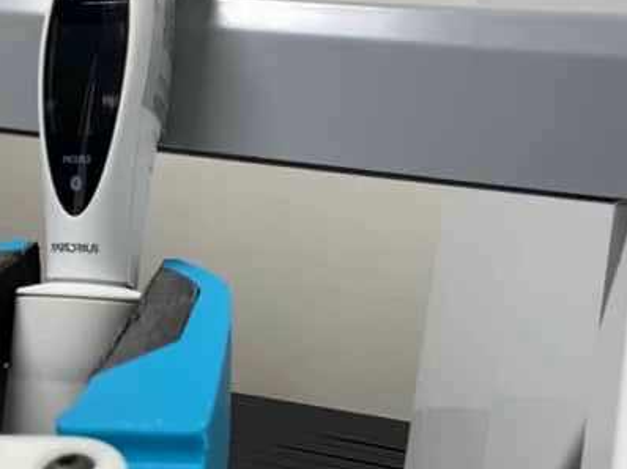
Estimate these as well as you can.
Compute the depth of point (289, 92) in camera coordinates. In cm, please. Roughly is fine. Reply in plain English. The range from the camera to point (289, 92) is 20 centimetres.
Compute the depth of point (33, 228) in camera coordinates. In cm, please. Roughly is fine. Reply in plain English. The range from the camera to point (33, 228) is 97 centimetres.
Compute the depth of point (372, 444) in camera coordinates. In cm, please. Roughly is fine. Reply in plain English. The range from the camera to point (372, 444) is 68 centimetres.
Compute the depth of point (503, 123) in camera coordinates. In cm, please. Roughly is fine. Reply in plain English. The range from the camera to point (503, 123) is 19 centimetres.
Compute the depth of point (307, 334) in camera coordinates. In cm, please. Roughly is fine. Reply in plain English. The range from the camera to point (307, 334) is 90 centimetres.
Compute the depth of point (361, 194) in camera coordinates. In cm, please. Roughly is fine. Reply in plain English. The range from the camera to point (361, 194) is 85 centimetres.
